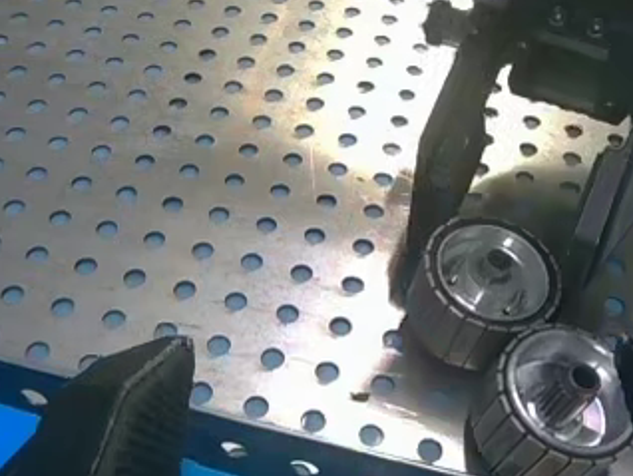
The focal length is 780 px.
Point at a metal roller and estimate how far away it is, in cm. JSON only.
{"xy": [550, 423], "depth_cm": 17.1}
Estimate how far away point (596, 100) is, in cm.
21.9
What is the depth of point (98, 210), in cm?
24.0
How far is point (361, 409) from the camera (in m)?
0.20
